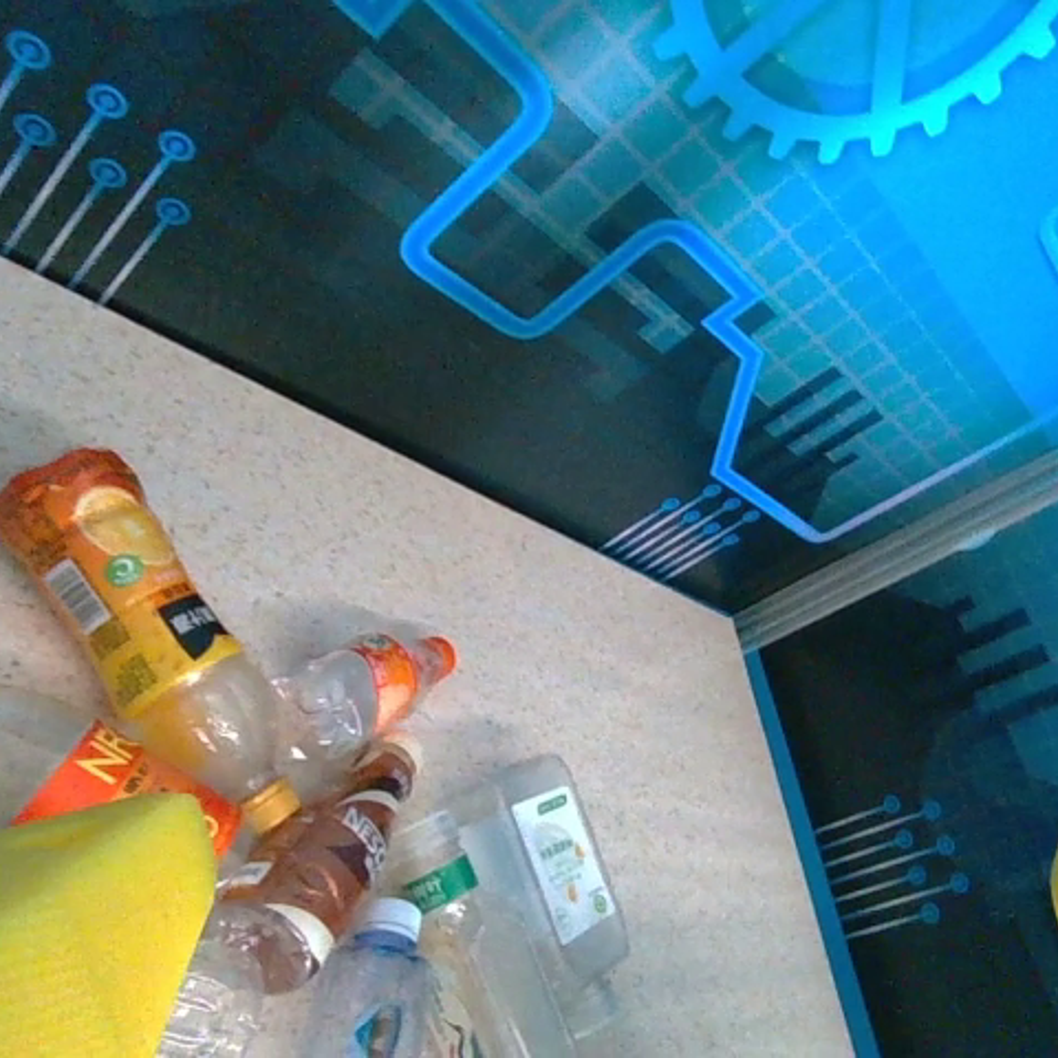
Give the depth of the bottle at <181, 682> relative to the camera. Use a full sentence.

The bottle at <181, 682> is at a depth of 0.394 meters.

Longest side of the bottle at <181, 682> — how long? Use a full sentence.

The overall length of the bottle at <181, 682> works out to 0.199 meters.

